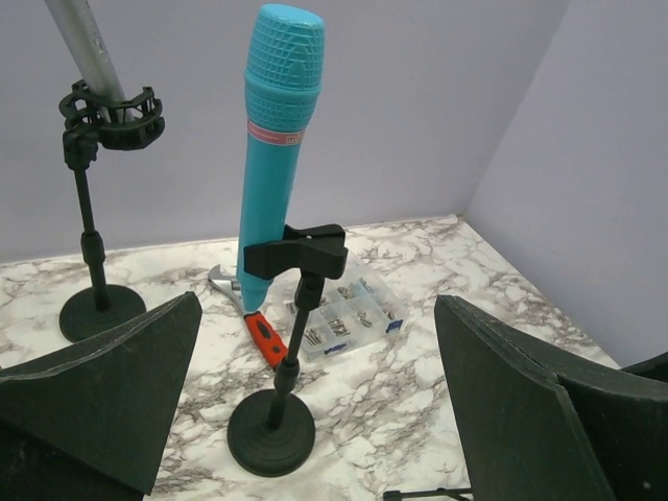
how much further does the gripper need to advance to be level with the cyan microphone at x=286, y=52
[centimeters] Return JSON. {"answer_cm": 14.3}
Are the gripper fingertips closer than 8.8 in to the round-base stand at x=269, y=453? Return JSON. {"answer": false}
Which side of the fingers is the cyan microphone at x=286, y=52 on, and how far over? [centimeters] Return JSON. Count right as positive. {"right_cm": -2.1}
